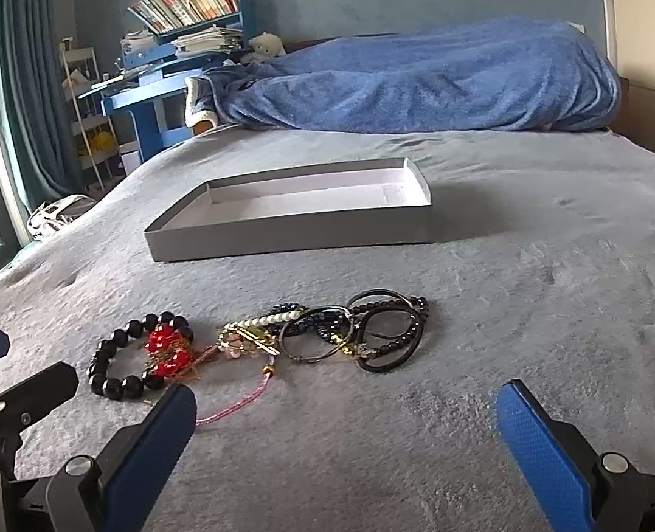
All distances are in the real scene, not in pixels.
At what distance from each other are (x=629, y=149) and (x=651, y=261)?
667 millimetres

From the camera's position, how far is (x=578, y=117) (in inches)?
32.51

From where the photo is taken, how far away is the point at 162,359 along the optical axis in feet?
0.71

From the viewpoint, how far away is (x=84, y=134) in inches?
72.09

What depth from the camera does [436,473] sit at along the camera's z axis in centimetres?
14.0

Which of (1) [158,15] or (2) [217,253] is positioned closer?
(2) [217,253]

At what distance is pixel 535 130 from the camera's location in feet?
2.93

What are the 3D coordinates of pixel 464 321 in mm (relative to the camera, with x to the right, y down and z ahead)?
(90, 36, 234)

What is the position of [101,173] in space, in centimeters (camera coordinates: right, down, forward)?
(-141.7, -59.3, 199.6)

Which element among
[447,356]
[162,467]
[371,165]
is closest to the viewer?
[162,467]

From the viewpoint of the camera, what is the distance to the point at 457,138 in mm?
782

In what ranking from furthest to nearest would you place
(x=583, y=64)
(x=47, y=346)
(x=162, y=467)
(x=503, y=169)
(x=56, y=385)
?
1. (x=583, y=64)
2. (x=503, y=169)
3. (x=47, y=346)
4. (x=56, y=385)
5. (x=162, y=467)

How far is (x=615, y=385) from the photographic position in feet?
0.51

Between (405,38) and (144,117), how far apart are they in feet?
4.89

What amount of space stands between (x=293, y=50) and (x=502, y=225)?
169.9cm

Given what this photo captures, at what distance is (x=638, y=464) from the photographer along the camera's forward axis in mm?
109

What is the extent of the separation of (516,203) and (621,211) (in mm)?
150

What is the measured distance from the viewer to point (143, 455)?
74 millimetres

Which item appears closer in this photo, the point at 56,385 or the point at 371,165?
the point at 56,385

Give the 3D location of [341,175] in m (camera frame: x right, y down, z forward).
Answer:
(0.019, -0.124, 0.503)

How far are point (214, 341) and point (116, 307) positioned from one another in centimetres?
13.1

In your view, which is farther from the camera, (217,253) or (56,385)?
(217,253)

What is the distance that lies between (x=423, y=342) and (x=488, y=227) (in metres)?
0.19
